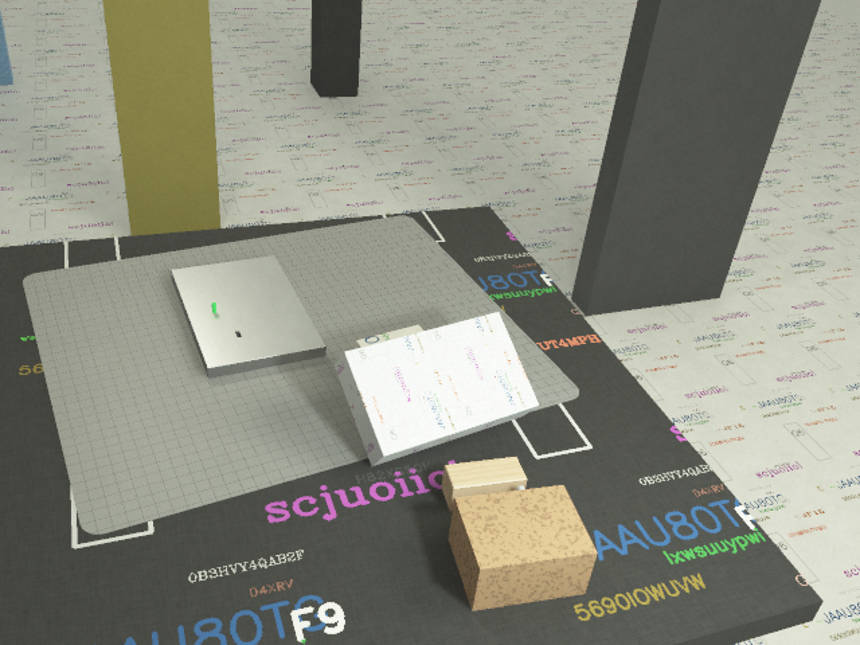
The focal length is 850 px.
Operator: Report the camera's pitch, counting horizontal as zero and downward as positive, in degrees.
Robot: ~35°
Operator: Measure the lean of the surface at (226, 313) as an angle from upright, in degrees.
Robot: ~90°
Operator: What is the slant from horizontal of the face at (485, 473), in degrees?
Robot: ~0°
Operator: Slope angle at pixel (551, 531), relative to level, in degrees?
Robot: ~0°
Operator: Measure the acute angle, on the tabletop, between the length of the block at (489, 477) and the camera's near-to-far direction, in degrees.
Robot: ~72°
